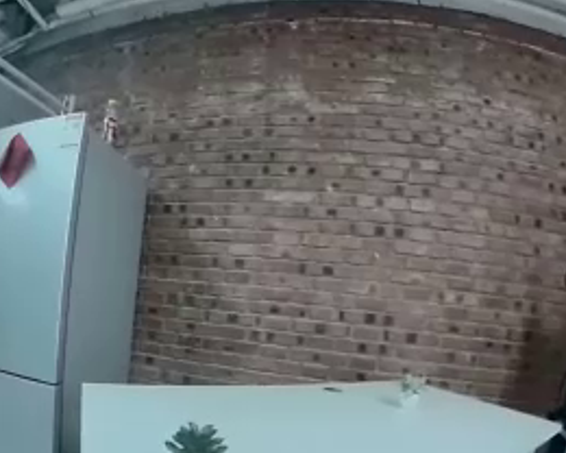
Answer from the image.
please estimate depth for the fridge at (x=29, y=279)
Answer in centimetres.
~73.0 centimetres.

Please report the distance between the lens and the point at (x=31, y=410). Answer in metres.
~0.637 metres.

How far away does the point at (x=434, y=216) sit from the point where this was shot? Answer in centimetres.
~134.6 centimetres.

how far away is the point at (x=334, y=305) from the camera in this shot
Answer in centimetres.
~127.8 centimetres.

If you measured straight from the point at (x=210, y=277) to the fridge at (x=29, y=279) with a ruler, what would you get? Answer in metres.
~0.714 metres.

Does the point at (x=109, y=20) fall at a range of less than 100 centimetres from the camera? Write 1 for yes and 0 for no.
0

